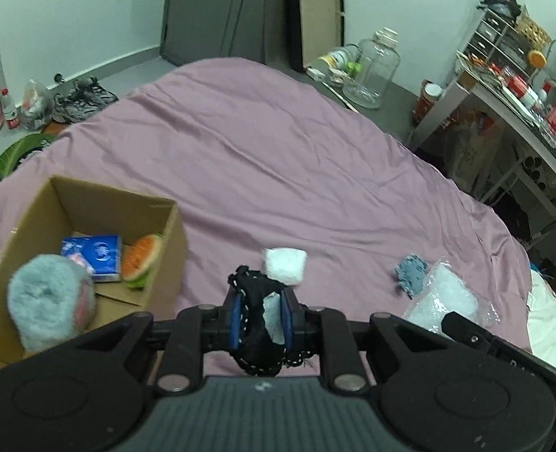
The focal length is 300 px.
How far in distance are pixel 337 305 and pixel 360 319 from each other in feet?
0.113

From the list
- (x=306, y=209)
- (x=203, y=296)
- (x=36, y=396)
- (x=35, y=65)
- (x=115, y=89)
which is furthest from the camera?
(x=115, y=89)

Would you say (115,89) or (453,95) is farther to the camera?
(115,89)

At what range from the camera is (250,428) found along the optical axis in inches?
1.85

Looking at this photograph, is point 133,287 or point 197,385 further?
point 133,287

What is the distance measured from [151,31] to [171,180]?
1.427 metres

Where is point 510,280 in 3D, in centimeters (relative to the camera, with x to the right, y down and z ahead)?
(45.1, 10.5, 44.6)

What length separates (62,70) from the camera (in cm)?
96.8

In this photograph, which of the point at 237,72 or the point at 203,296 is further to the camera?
the point at 237,72

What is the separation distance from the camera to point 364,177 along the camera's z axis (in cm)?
50.4

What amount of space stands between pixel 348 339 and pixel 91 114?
1235mm

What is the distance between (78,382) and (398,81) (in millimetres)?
1162

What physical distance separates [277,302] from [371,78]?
740mm

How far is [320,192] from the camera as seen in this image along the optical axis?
1.472 feet

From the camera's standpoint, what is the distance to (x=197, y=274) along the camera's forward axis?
320mm

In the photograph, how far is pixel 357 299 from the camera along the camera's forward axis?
34.9cm

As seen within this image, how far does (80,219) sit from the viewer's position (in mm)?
290

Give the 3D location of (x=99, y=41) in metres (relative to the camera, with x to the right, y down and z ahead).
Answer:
(-0.830, -0.877, 1.038)

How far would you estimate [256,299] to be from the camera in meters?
0.137

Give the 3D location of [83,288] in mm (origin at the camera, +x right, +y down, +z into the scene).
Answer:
(-176, 58, 229)

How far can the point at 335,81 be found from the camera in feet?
2.476

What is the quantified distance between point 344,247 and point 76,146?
416 mm

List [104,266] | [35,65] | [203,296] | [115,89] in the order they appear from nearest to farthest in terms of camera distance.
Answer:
1. [104,266]
2. [203,296]
3. [35,65]
4. [115,89]
